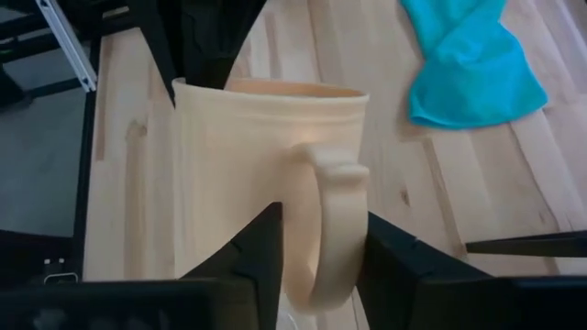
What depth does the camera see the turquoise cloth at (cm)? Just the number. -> 35
